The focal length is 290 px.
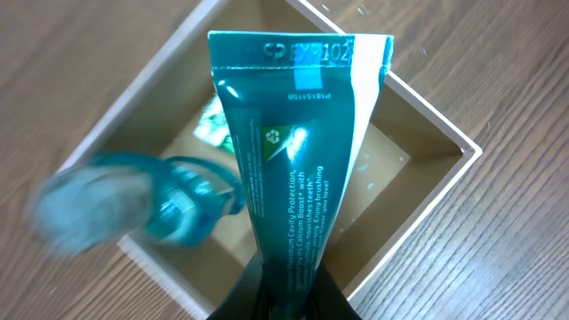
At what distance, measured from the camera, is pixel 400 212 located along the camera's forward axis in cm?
19.6

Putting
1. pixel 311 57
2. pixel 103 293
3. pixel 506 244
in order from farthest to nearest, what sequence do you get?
pixel 103 293 → pixel 506 244 → pixel 311 57

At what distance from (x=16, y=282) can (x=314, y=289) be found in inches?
14.40

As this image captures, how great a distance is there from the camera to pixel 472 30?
0.265 metres

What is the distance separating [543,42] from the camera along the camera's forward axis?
261 mm

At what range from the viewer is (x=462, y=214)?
263mm

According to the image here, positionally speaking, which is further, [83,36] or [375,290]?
[83,36]

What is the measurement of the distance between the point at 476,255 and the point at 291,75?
0.951ft

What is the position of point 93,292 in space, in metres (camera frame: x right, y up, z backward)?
(-0.190, -0.130, -0.283)

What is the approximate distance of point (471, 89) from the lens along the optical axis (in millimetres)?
264

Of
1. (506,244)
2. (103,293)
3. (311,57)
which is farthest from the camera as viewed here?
(103,293)

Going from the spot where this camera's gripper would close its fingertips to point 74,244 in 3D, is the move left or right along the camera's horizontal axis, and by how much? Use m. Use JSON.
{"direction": "left", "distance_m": 0.077}

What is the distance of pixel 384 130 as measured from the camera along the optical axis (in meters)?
0.258

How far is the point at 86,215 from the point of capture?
104 mm

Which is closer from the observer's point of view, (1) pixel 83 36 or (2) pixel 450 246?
(2) pixel 450 246

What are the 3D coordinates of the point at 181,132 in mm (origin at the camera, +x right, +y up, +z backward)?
(-100, 28, -278)

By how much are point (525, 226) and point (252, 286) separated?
298mm

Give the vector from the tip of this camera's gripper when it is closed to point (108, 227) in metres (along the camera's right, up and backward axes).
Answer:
(-0.068, 0.008, -0.016)

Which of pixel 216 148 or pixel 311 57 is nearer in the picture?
pixel 311 57

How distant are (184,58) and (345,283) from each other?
0.182 metres

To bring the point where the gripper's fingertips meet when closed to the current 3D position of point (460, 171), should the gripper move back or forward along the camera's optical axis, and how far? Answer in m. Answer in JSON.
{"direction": "forward", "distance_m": 0.073}

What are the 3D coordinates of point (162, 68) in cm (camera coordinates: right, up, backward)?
(-7.9, 5.9, -18.3)

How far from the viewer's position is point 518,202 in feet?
0.853

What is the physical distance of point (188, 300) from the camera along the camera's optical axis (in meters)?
0.175

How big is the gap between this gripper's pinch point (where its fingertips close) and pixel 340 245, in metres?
0.173

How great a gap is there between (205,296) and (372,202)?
163mm

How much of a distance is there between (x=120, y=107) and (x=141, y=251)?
91mm
